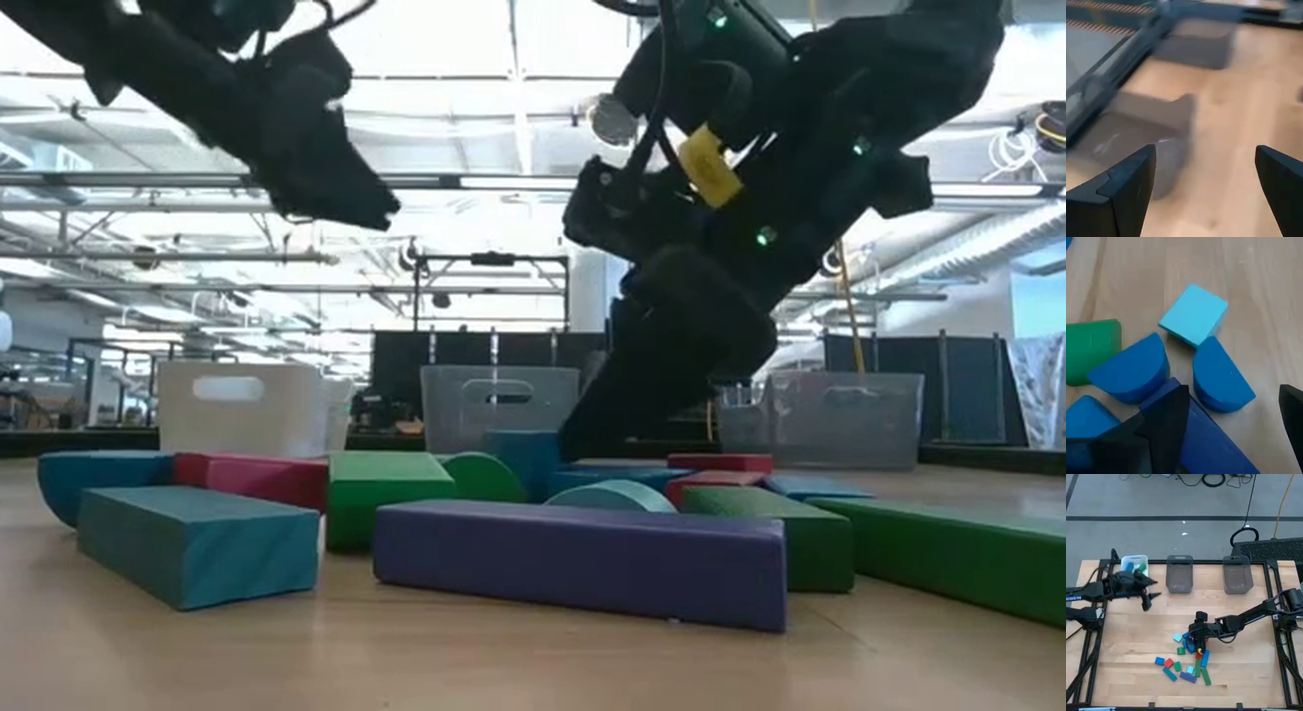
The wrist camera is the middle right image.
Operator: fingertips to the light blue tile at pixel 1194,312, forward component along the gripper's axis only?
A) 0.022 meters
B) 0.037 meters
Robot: B) 0.037 meters
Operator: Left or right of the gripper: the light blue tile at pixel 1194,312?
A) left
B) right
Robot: A) left
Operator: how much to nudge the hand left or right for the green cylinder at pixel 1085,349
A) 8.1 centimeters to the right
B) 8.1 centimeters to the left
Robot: B) 8.1 centimeters to the left
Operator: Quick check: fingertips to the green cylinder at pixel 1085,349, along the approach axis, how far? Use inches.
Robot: 0.6 inches
